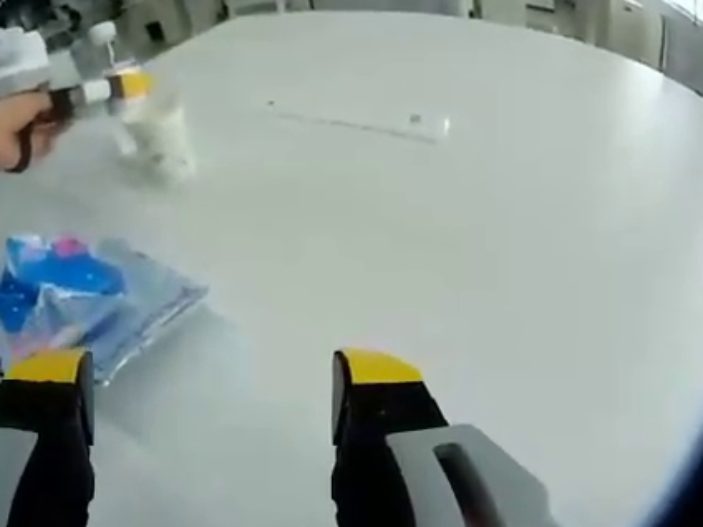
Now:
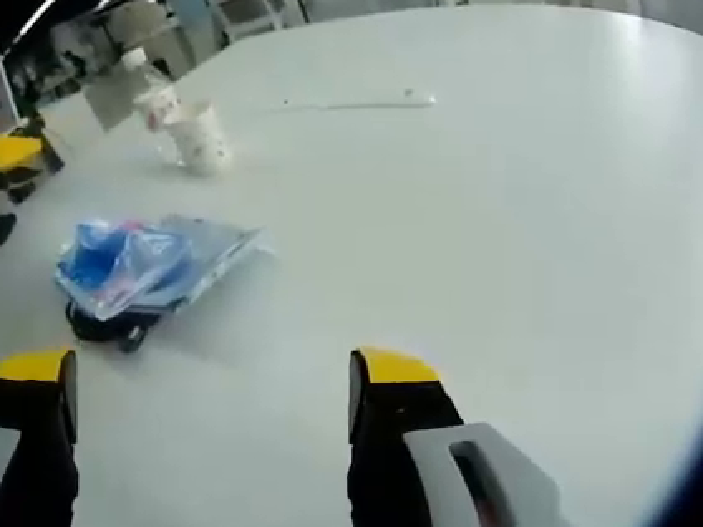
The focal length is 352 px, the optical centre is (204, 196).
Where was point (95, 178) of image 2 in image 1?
[53, 161]
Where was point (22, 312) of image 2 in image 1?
out of view
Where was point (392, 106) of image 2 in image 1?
[393, 135]
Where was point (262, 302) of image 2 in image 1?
[196, 379]
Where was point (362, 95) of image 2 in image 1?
[360, 112]
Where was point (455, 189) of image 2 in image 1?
[451, 272]
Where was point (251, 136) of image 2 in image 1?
[224, 143]
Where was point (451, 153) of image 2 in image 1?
[455, 217]
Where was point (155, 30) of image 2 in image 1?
out of view
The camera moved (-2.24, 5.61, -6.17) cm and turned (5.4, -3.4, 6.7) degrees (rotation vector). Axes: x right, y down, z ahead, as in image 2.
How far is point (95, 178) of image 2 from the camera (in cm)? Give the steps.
In image 1: (53, 161)
Lens distortion: too large to triangulate
Depth ≈ 63.5 cm
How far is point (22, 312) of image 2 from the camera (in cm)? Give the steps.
In image 1: out of view, so can't triangulate
Depth ≈ 37.8 cm
